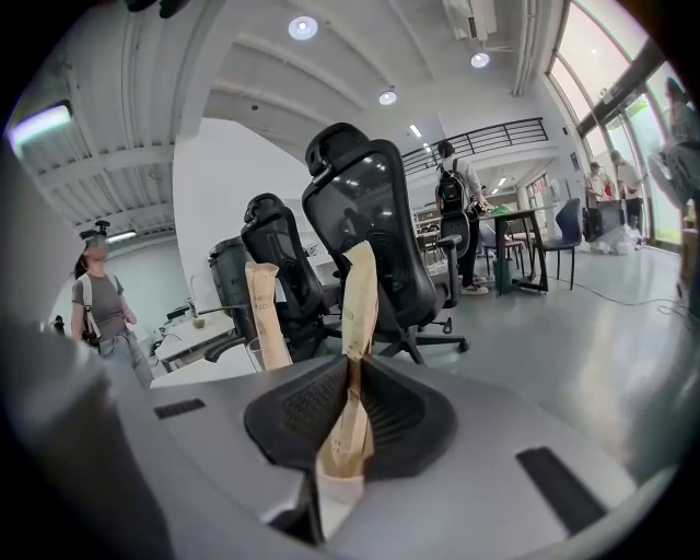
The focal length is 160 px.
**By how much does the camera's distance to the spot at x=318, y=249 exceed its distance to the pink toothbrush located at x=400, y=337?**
I can't see the pink toothbrush here.

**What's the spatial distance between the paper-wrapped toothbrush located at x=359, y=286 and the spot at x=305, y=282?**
About 89.5cm

